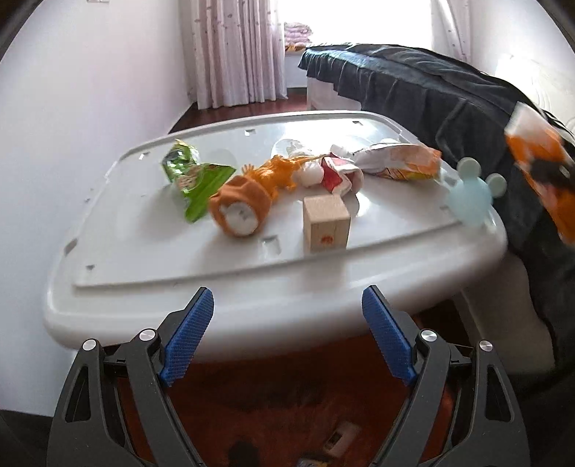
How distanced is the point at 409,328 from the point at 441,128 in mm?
415

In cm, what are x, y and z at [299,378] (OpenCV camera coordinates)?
(2.3, 28.5, 37.7)

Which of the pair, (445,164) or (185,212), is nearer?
(185,212)

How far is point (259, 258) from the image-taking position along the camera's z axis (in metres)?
0.199

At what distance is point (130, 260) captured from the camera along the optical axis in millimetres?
200

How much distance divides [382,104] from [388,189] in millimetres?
413

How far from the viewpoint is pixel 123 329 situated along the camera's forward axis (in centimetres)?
14.1

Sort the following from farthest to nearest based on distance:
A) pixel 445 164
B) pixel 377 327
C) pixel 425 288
pixel 445 164
pixel 425 288
pixel 377 327

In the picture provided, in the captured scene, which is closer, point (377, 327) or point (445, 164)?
point (377, 327)

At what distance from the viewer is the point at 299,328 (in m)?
0.152

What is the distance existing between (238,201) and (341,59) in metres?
0.851

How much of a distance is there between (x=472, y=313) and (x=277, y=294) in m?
0.433

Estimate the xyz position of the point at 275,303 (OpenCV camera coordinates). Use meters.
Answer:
(-0.010, 0.054, 0.166)

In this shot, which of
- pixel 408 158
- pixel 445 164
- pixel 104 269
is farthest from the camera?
pixel 445 164

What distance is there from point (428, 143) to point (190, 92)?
200.7 centimetres

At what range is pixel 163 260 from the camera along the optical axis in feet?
0.660

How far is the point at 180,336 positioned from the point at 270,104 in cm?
207.2

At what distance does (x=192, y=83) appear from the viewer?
1550 mm

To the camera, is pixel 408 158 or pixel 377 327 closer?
pixel 377 327

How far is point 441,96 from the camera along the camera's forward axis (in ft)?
0.997

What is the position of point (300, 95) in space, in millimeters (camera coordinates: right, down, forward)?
(125, -1361, 1930)

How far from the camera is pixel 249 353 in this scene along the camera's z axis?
14.9cm

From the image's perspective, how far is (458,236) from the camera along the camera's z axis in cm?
20.6
